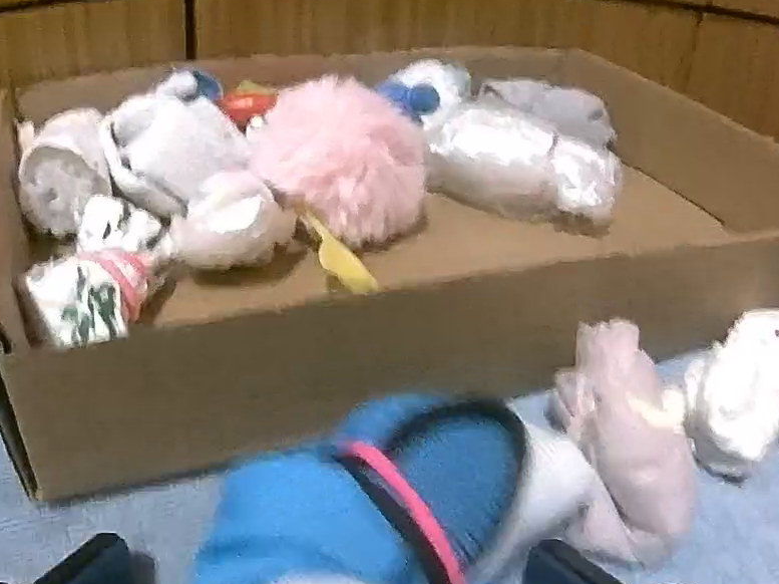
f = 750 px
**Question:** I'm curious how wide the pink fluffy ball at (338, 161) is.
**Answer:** 6.3 centimeters

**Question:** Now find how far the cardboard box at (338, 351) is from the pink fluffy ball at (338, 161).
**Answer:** 9.5 centimeters

